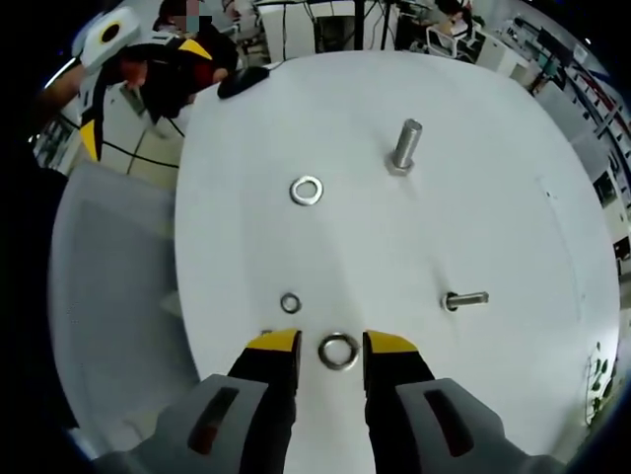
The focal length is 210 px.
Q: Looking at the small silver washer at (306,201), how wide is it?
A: 3.4 centimetres
